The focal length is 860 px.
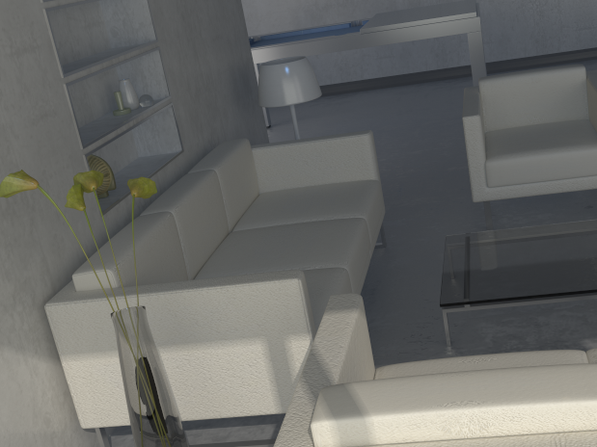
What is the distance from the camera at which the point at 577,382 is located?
4.99 feet

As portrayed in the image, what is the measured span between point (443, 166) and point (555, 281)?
2562mm

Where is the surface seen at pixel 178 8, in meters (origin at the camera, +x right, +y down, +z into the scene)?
(-0.57, -1.03, 4.16)

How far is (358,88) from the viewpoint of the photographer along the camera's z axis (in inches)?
349

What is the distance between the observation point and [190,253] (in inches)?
129

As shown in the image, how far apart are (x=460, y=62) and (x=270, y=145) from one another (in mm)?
4852

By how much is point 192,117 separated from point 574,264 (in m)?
1.96

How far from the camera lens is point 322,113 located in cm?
809

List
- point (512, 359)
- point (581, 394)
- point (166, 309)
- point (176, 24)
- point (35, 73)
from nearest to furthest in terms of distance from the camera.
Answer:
1. point (581, 394)
2. point (512, 359)
3. point (166, 309)
4. point (35, 73)
5. point (176, 24)

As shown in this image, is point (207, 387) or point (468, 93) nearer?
point (207, 387)

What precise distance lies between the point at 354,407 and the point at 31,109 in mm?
1659

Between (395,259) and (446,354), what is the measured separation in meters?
1.06

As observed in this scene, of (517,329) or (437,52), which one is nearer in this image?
(517,329)

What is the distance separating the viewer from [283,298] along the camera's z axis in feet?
8.16

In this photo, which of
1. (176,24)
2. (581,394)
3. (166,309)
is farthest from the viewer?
(176,24)

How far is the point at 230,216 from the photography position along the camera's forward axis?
12.5 feet

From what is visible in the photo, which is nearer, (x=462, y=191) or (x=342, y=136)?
(x=342, y=136)

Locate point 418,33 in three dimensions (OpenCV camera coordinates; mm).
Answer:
(877, -1397, 6234)

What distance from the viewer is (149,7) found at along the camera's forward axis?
12.5 feet

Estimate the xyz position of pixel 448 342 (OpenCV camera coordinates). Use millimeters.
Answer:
(560, 444, 3149)

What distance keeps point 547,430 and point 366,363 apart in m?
0.76

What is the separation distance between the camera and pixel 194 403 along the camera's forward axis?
266cm

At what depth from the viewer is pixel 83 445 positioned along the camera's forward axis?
284 cm
